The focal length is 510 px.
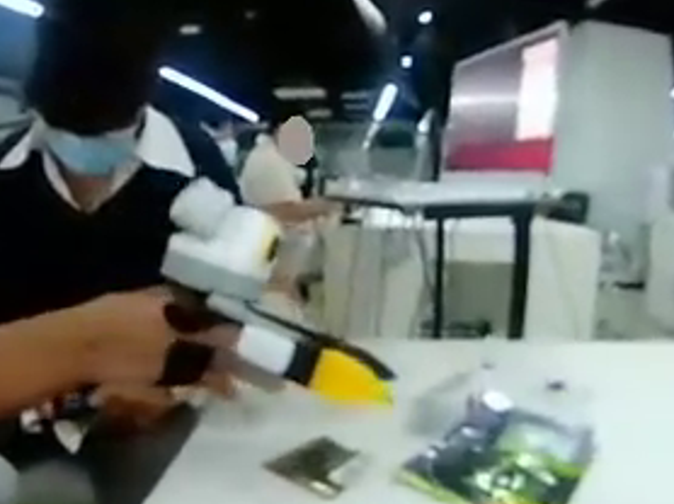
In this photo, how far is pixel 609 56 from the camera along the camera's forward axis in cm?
417.6

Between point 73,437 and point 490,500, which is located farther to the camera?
point 73,437

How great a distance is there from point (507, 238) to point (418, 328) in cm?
52.6

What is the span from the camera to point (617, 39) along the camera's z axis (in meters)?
4.141

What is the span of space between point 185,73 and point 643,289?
527.1 centimetres

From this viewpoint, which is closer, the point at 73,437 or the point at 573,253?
the point at 73,437

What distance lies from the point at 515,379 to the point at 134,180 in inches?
24.38

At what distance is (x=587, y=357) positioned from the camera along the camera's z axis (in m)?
0.563

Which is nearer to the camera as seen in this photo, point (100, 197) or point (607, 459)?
point (607, 459)

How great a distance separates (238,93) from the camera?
566.7 cm

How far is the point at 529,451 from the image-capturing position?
1.144 ft

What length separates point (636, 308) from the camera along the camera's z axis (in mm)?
3701

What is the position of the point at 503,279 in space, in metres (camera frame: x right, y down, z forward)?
(0.717, 0.105, 2.100)

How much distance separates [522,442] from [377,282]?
5.314 feet

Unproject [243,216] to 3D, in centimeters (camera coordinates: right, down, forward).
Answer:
(-6.5, -2.5, 35.6)

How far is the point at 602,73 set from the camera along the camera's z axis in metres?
4.211

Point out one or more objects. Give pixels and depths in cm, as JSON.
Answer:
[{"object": "gold foil sachet", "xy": [311, 466], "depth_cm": 33.1}]

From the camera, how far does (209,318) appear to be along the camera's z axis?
1.049ft
